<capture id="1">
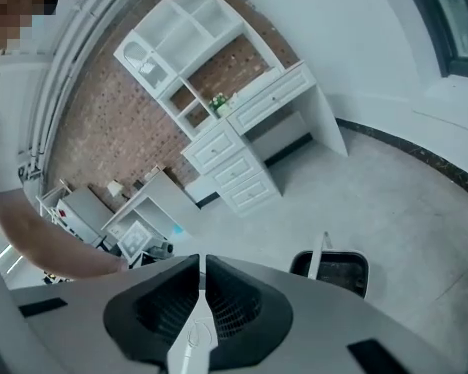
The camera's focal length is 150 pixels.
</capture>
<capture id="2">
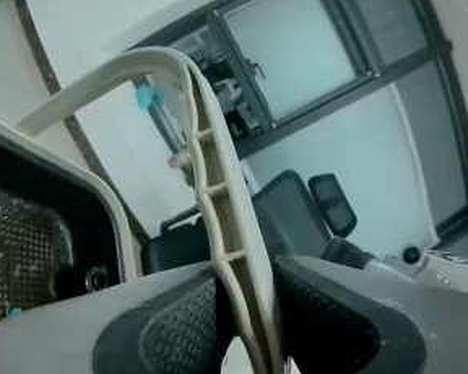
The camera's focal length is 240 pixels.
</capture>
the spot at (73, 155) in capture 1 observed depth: 1.6 m
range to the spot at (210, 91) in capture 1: 1.3 m
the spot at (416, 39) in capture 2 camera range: 1.4 m
